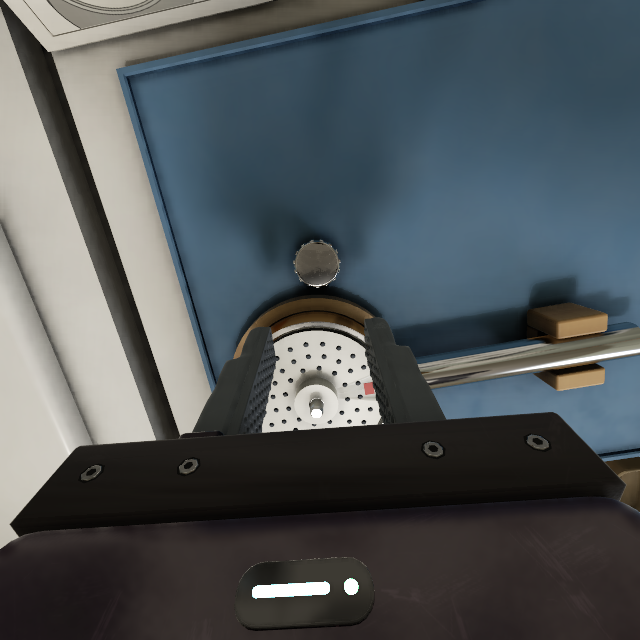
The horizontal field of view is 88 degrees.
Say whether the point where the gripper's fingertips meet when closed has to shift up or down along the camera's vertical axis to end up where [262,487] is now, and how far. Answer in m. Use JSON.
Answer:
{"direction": "down", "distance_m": 0.022}

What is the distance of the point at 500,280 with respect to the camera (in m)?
0.223

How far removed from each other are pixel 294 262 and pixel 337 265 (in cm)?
2.7

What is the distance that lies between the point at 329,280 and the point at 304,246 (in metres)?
0.026

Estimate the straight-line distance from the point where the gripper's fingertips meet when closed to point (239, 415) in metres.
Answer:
0.069

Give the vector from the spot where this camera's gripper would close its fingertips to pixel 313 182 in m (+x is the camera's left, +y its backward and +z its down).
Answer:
(0.004, -0.044, -0.096)

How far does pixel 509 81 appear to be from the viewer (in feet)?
0.630

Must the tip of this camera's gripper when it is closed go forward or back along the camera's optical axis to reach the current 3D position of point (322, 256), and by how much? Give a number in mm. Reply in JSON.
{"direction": "forward", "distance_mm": 40}

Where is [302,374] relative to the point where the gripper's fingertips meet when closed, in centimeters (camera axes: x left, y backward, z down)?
(1.1, -4.5, 2.4)

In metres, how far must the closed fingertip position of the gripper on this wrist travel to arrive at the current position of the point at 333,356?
0.045

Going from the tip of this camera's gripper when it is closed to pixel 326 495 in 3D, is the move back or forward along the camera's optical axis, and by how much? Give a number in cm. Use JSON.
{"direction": "back", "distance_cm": 10.4}

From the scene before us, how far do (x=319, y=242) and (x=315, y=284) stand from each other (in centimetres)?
2.6

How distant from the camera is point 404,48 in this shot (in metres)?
0.188

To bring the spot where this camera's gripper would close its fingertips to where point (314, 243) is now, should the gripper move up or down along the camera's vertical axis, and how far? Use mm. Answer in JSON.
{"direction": "up", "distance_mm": 56}

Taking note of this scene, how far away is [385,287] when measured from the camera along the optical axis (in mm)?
224

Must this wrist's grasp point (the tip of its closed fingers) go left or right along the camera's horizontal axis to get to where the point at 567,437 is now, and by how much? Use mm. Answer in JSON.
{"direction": "right", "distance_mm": 50}

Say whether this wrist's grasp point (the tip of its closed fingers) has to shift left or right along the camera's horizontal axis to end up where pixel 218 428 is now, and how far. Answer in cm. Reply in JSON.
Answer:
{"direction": "left", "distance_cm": 2.9}

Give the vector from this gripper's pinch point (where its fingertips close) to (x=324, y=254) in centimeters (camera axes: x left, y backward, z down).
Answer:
(-0.3, -4.0, -5.0)

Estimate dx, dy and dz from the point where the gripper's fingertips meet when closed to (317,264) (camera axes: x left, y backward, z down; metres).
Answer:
(0.001, -0.041, -0.044)

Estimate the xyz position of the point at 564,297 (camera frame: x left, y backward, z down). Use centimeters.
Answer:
(-16.6, -22.6, -1.5)
